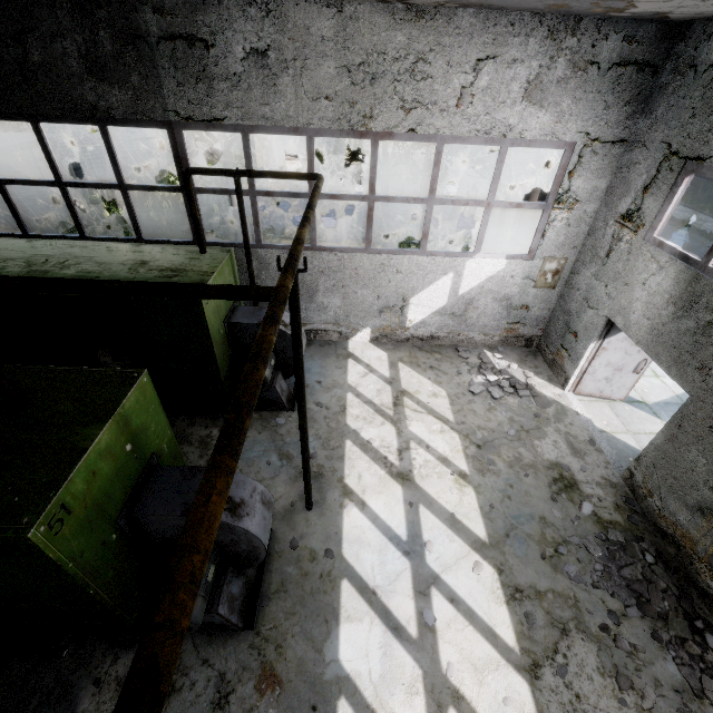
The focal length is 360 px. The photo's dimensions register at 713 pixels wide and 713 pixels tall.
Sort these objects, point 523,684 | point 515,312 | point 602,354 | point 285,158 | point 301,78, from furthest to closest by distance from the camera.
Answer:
1. point 285,158
2. point 515,312
3. point 602,354
4. point 301,78
5. point 523,684

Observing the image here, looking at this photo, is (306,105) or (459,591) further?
(306,105)

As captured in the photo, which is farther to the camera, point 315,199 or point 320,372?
point 320,372

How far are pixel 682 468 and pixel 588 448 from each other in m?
1.83

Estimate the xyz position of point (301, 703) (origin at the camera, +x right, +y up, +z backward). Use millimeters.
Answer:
(-664, -4179, -4293)

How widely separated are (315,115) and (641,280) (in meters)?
6.90

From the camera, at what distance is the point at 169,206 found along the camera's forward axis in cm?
1898

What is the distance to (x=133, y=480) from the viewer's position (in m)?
4.20

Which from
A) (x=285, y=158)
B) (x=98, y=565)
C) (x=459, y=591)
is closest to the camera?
(x=98, y=565)

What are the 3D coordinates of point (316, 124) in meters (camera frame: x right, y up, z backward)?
(-0.77, 4.52, -6.94)

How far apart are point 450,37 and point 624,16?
110 inches

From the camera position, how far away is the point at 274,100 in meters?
6.71

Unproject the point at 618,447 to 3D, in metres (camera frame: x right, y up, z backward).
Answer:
(5.67, -1.96, -7.70)

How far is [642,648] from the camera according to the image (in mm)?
4848

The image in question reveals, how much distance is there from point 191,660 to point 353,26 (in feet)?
32.3

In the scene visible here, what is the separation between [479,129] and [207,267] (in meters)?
5.91

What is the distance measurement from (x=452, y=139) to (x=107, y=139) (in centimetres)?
692

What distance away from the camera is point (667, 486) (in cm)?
597

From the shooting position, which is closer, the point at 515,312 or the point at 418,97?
the point at 418,97

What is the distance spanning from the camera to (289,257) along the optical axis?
11.2 ft

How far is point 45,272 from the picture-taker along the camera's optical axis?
626cm

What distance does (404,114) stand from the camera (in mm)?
6840

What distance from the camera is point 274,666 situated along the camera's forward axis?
4547 mm
